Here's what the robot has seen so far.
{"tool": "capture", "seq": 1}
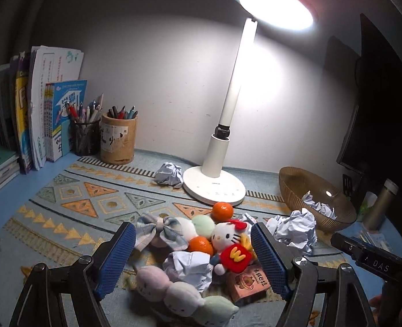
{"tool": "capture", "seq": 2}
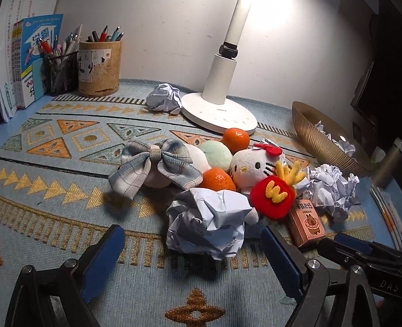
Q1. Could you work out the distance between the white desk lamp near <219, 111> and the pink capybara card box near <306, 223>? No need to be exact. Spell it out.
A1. twenty-four centimetres

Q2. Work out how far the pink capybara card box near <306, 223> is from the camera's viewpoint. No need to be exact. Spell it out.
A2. sixteen centimetres

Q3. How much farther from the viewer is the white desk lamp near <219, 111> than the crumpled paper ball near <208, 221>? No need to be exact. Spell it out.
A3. twenty-two centimetres

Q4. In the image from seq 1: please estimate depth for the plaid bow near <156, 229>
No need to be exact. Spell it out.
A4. twenty-two centimetres

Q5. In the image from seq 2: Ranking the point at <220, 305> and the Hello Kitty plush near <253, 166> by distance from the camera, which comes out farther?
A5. the Hello Kitty plush near <253, 166>

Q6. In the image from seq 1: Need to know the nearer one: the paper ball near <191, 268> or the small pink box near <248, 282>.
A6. the paper ball

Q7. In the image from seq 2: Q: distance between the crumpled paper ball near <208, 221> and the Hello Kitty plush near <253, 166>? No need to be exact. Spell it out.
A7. eight centimetres

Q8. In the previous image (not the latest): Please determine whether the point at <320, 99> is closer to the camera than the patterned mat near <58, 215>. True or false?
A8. false

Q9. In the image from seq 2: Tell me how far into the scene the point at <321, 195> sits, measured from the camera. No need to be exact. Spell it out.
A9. nineteen centimetres

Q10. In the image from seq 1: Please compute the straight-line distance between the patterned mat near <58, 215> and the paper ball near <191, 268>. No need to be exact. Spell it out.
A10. twenty-four centimetres

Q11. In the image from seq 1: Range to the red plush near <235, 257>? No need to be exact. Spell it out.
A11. nineteen centimetres

